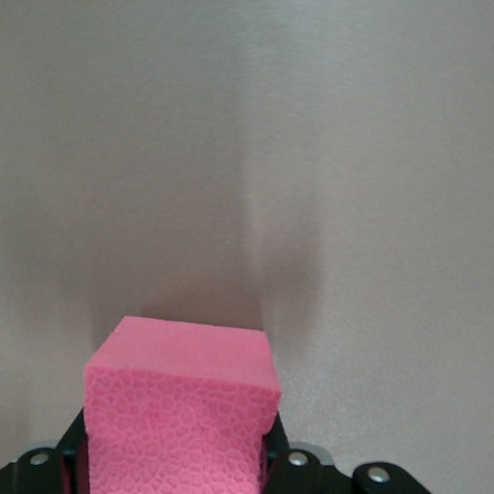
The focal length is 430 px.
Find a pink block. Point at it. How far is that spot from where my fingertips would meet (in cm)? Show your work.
Where the fingertips would meet: pixel (180, 435), depth ≈ 16.4 cm
Pink block: pixel (183, 396), depth ≈ 12.5 cm
Forward = object depth - fingertip depth = 12.5 - 16.4 = -3.9 cm
Right of the fingertips ≈ 0.3 cm
Down from the fingertips ≈ -2.6 cm
Total distance = √(forward² + right² + down²) = √((-3.9)² + 0.3² + (-2.6)²) = 4.7 cm
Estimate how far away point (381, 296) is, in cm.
17.8
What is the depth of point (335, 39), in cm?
16.9
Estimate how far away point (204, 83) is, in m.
0.174
